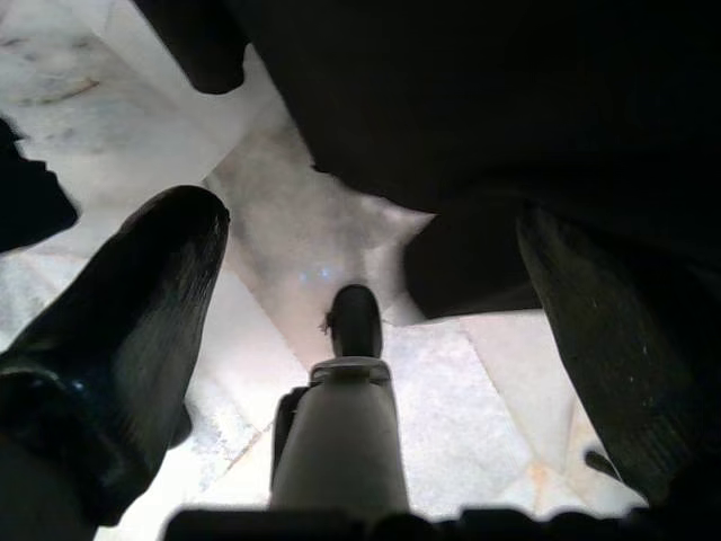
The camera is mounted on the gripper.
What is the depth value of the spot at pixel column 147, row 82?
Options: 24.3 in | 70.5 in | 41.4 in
24.3 in
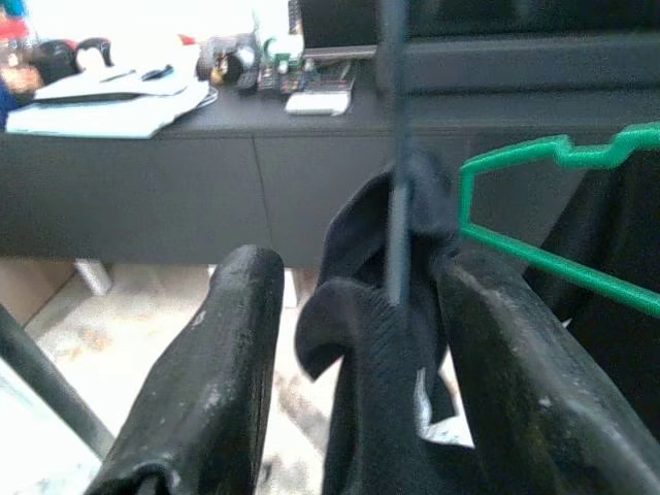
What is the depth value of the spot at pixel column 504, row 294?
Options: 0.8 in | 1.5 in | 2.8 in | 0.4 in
2.8 in
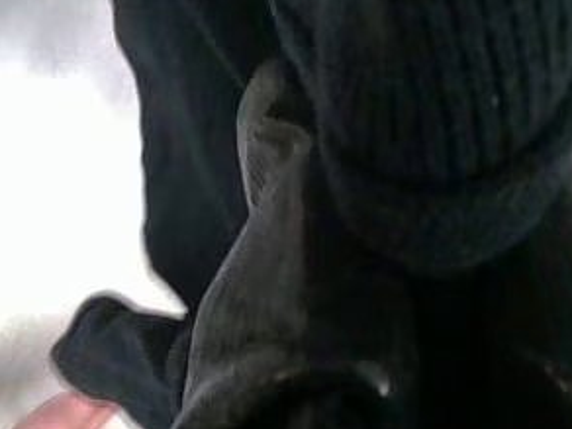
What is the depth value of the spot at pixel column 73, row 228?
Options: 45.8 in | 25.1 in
25.1 in
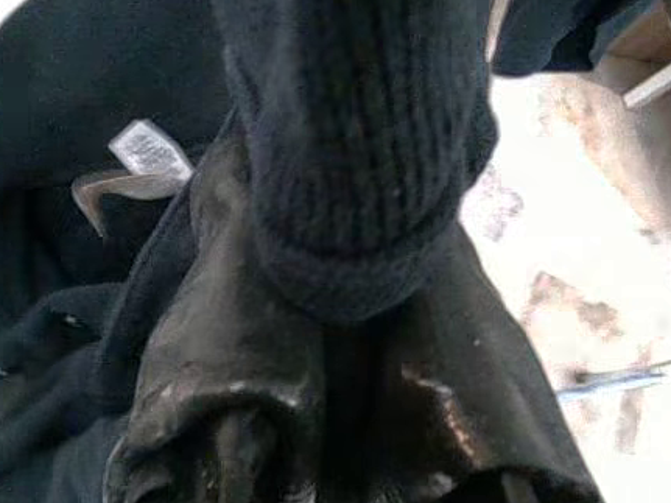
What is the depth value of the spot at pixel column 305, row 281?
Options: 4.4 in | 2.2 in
2.2 in
